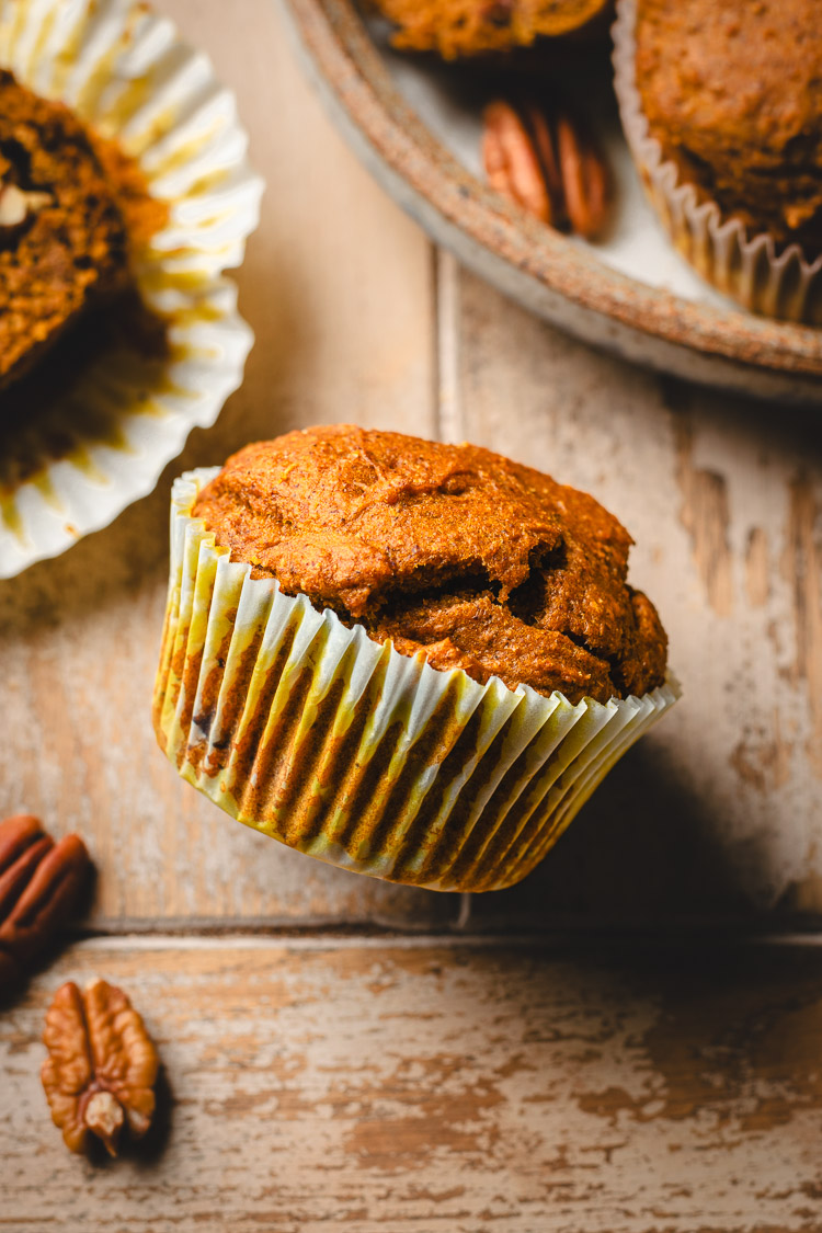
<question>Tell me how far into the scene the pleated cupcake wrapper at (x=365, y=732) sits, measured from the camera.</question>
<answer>20.5 centimetres</answer>
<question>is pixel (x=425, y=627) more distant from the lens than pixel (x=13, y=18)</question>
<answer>nope</answer>
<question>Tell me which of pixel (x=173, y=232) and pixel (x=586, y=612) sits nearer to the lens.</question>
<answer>pixel (x=586, y=612)</answer>
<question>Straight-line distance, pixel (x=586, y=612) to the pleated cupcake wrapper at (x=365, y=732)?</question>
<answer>3.3 centimetres</answer>
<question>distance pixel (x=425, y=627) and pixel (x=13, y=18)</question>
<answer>13.6 centimetres</answer>
